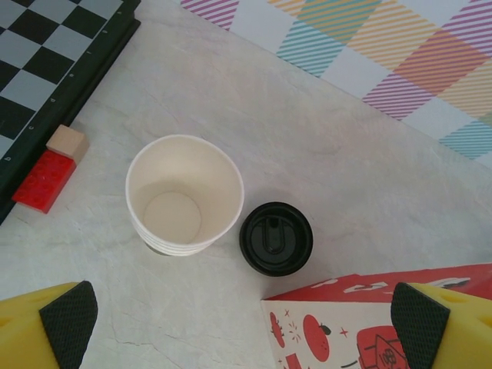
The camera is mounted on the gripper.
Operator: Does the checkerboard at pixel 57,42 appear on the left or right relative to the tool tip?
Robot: left
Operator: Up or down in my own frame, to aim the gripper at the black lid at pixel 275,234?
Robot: down
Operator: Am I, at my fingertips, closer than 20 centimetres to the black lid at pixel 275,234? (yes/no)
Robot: no
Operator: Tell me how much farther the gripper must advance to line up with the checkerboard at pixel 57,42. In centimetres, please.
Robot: 32.8 centimetres
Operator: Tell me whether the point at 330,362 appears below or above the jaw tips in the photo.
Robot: below
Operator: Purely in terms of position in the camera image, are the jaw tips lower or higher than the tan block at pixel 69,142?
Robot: lower
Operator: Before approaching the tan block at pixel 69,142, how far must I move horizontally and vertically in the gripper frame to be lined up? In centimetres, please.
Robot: left by 19.2 centimetres / down by 3.1 centimetres
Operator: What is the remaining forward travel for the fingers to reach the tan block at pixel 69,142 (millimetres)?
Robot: 253 millimetres
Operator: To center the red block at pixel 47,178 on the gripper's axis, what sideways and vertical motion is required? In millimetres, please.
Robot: left by 210 millimetres / down by 63 millimetres
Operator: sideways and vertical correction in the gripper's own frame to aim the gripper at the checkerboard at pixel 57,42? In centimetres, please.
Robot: left by 22.0 centimetres / up by 6.9 centimetres
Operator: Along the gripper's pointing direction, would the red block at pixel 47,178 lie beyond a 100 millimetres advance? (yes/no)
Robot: yes
